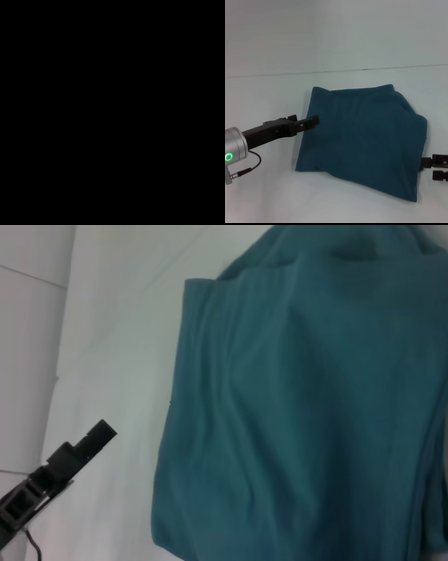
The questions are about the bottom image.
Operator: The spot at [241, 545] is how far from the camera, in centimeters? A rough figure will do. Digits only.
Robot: 27
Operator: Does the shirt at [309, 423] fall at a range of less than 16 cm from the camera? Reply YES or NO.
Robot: NO.
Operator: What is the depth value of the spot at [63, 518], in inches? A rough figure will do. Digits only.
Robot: 28
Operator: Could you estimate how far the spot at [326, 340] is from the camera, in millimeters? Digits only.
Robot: 245
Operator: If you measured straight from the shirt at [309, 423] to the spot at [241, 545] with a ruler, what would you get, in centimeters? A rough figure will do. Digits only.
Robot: 8
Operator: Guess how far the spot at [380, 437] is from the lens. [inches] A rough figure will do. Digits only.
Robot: 9
